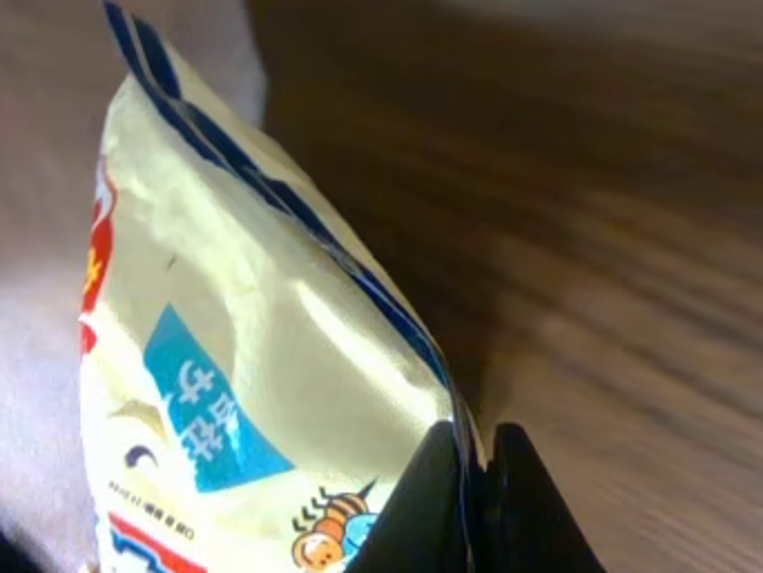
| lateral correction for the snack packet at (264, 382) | left |
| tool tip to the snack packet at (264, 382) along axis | 1.1 cm |
